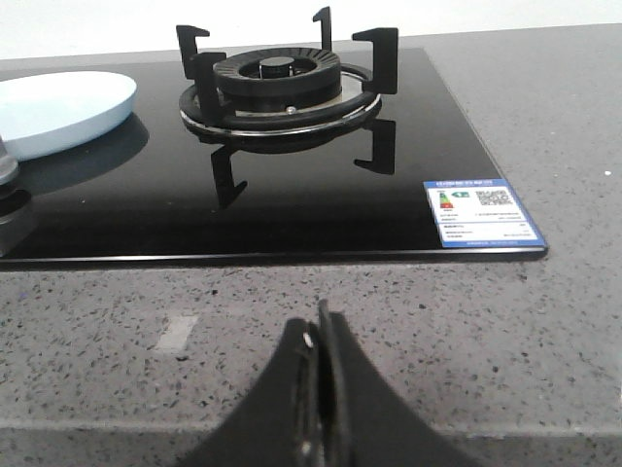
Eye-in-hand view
Q1. What's the camera's distance to the surface at x=447, y=212? A rough figure will do. Tell me briefly.
A1. The depth of the surface at x=447, y=212 is 0.25 m.

Q2. What's the camera's distance to the surface at x=482, y=384? A rough figure will do. Tell me briefly.
A2. The depth of the surface at x=482, y=384 is 0.17 m.

Q3. What's the camera's distance to the surface at x=286, y=100? A rough figure will do. Tell me briefly.
A3. The depth of the surface at x=286, y=100 is 0.38 m.

Q4. What's the camera's distance to the surface at x=475, y=389? A rough figure will do. Tell me briefly.
A4. The depth of the surface at x=475, y=389 is 0.17 m.

Q5. What's the camera's distance to the surface at x=470, y=362? A rough figure will do. Tell me briefly.
A5. The depth of the surface at x=470, y=362 is 0.18 m.

Q6. What's the camera's distance to the surface at x=606, y=195? A rough figure will do. Tell me briefly.
A6. The depth of the surface at x=606, y=195 is 0.27 m.

Q7. How far is the surface at x=253, y=236 from me, looking through this camera? A rough figure will do. Tell me briefly.
A7. The range from the camera to the surface at x=253, y=236 is 0.25 m.

